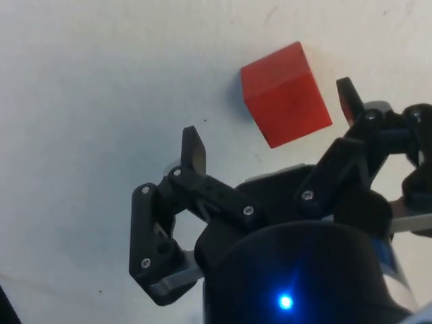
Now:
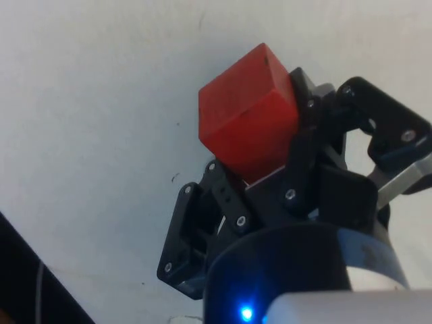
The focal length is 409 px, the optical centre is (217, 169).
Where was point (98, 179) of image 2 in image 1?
[88, 167]
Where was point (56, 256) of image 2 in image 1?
[3, 250]
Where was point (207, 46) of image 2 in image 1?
[269, 41]
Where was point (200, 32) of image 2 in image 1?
[267, 24]
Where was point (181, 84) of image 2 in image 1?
[225, 76]
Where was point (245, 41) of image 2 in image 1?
[310, 44]
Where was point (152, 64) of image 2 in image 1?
[200, 48]
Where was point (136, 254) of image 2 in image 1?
[104, 257]
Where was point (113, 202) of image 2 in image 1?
[97, 196]
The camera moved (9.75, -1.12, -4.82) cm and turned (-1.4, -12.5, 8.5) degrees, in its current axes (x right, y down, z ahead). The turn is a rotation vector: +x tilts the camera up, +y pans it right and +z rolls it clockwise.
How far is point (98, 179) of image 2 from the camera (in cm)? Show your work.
In image 1: (88, 167)
Lens distortion: small
With the camera's turn undone = (88, 167) rotated by (1.4, 12.5, -8.5) degrees = (181, 169)
Shift in x = 181 - 98 = 83 px
Pixels from centre = 181 - 217 = -36 px
Depth = (focal length * move right - pixels from centre * move ahead) / shift = (409 * 9.75 - (-36) * (-4.82)) / 83 = (3987.75 - 173.52) / 83 = 3814.23 / 83 = 46.0 cm
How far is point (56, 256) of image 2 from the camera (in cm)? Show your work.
In image 1: (3, 250)
Lens distortion: small
With the camera's turn undone = (3, 250) rotated by (1.4, 12.5, -8.5) degrees = (119, 256)
Shift in x = 119 - 56 = 63 px
Pixels from centre = 119 - 217 = -98 px
Depth = (focal length * move right - pixels from centre * move ahead) / shift = (409 * 9.75 - (-98) * (-4.82)) / 63 = (3987.75 - 472.36) / 63 = 3515.39 / 63 = 55.8 cm
